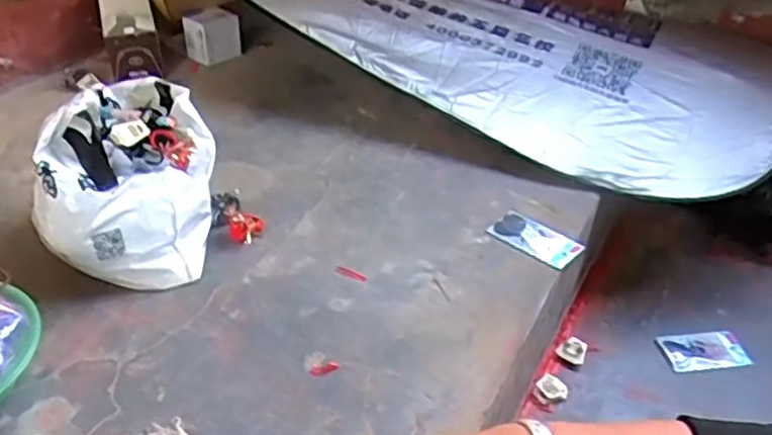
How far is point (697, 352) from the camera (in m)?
1.103
